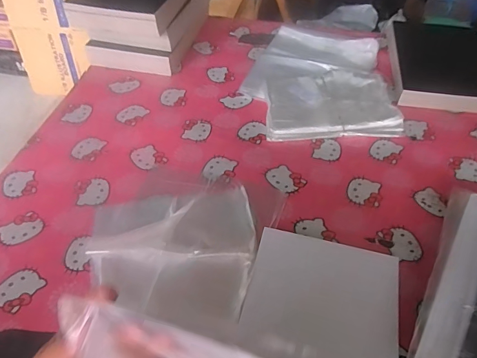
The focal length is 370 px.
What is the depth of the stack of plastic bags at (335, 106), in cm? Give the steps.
Endpoints: (265, 120), (402, 115)
Real size ≈ 35.6 cm
Size in pixels = √((402 - 265)² + (120 - 115)²) = 137 px
Distance from the camera = focal length · real size / size in pixels = 370 · 35.6 / 137 = 96.1 cm
